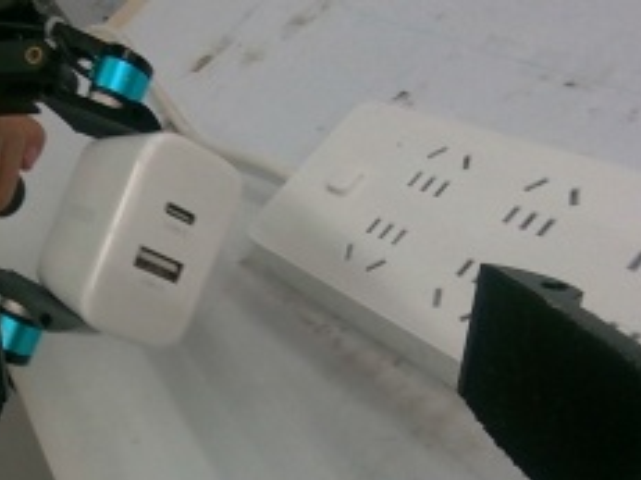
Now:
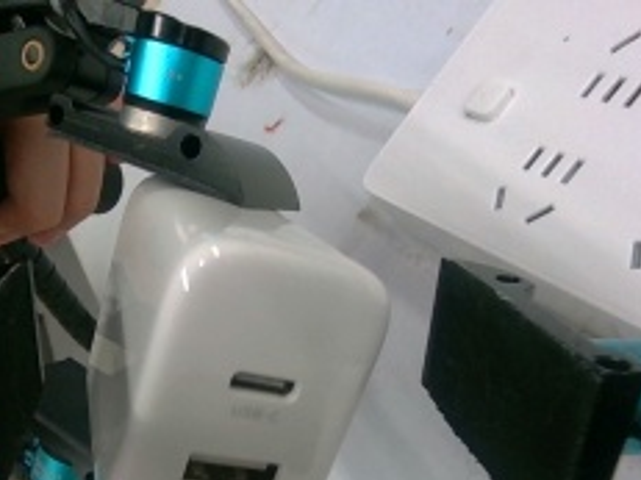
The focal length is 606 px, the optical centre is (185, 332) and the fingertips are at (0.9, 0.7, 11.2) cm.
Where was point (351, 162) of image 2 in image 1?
[237, 219]
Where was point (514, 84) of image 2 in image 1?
[363, 171]
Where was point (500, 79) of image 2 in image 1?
[354, 166]
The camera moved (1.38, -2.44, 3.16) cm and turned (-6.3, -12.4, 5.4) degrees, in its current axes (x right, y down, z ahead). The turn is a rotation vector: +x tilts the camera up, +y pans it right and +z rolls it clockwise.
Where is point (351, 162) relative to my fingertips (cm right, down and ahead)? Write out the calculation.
Match in image 1: (237, 219)
Lens distortion: small
Without the rotation = (237, 219) rotated by (6.3, 12.4, -5.4) degrees = (362, 131)
Parallax in y = 131 - 162 = -31 px
Pixels from centre = 131 - 332 = -201 px
Depth = (focal length · move down - pixels from centre · move ahead) / parallax = (606 · (-2.44) - (-201) · 3.16) / (-31) = (-1478.64 - (-635.16)) / (-31) = -843.48 / (-31) = 27.2 cm
Right of the camera = (x - centre x) · depth / focal length = (351 - 185) · 27.2 / 606 = 7.5 cm
Down from the camera = (y - centre y) · depth / focal length = (162 - 332) · 27.2 / 606 = -7.6 cm
From the fingertips = (right, down, depth) - fingertips = (7.5, -7.6, 27.2) - (0.9, 0.7, 11.2) = (6.6, -8.3, 16.0) cm
Between the fingers? no
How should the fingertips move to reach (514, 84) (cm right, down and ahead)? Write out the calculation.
Match in image 1: (363, 171)
Lens distortion: small
Without the rotation = (363, 171) rotated by (6.3, 12.4, -5.4) degrees = (506, 53)
Parallax in y = 53 - 84 = -31 px
Pixels from centre = 53 - 332 = -279 px
Depth = (focal length · move down - pixels from centre · move ahead) / parallax = (606 · (-2.44) - (-279) · 3.16) / (-31) = (-1478.64 - (-881.64)) / (-31) = -597 / (-31) = 19.3 cm
Right of the camera ≈ 10.6 cm
Down from the camera ≈ -8.0 cm
From the fingertips = (right, down, depth) - fingertips = (10.6, -8.0, 19.3) - (0.9, 0.7, 11.2) = (9.7, -8.7, 8.1) cm
Between the fingers? no
